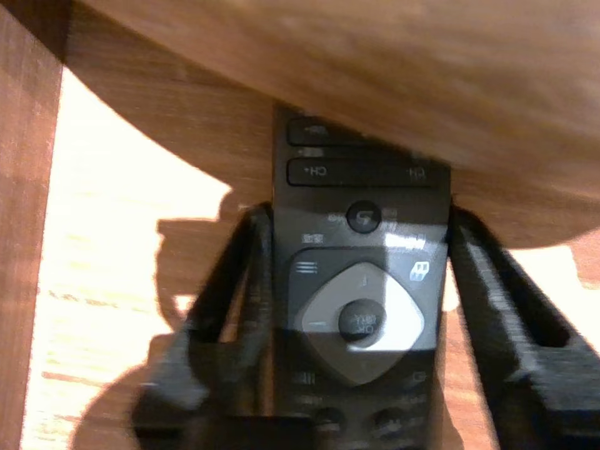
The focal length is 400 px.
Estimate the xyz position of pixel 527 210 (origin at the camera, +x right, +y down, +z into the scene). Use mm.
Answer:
(81, -5, 140)

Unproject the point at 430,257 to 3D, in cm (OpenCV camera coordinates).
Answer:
(2.9, 0.7, 8.7)

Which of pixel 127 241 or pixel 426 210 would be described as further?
pixel 127 241

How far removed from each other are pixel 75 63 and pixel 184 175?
5.8 cm

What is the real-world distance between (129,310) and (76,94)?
0.082 m

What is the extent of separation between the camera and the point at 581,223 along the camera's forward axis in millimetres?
139

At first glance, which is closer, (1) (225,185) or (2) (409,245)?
(2) (409,245)

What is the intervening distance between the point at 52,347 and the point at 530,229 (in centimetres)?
18.1

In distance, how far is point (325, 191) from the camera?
8.7 centimetres

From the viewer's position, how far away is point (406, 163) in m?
0.086

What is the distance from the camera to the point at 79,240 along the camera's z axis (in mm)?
151

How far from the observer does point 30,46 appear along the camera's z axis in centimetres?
13.4

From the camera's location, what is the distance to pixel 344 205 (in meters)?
0.087

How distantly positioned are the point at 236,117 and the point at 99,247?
70mm

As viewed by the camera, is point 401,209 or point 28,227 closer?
point 401,209

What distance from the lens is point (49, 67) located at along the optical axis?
0.470ft

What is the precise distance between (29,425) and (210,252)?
0.097m

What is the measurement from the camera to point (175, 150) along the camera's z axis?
0.148m

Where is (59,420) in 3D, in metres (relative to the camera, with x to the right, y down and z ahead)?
(-0.090, 0.073, 0.151)

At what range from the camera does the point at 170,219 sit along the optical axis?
148 mm

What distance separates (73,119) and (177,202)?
0.050 meters
